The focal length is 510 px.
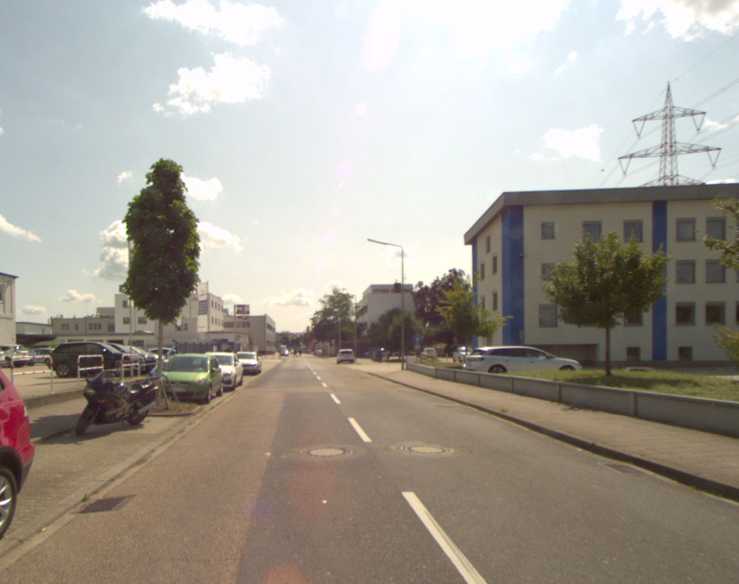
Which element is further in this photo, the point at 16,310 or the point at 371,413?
the point at 16,310

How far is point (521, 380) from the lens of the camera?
16.4m

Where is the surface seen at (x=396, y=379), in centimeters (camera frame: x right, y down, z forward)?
(90, 349, 2008)

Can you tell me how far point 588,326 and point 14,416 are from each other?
4048cm

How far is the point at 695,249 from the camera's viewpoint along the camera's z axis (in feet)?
134

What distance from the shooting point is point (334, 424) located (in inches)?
355

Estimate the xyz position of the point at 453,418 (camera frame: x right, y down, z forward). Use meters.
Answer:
(1.52, 2.45, 9.84)

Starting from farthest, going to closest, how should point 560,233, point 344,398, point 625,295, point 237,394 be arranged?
point 560,233
point 237,394
point 625,295
point 344,398

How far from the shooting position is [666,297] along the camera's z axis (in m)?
40.5

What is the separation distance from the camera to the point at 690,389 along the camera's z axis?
31.7ft

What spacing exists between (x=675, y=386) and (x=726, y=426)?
1.67 metres

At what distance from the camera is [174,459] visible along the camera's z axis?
24.9ft

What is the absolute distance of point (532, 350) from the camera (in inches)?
896

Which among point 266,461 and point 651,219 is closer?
point 266,461

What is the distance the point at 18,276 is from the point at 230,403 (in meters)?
37.1

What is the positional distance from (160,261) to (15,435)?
8411 millimetres

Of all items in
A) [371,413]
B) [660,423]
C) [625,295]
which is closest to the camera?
[660,423]

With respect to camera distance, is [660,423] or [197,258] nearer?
[660,423]

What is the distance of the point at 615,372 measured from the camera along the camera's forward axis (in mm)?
12706

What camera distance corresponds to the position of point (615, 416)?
381 inches

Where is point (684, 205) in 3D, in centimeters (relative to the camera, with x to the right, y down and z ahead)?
(2190, -579, 4131)

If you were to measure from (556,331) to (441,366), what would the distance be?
18.1 meters

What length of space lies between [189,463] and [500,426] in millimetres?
5386
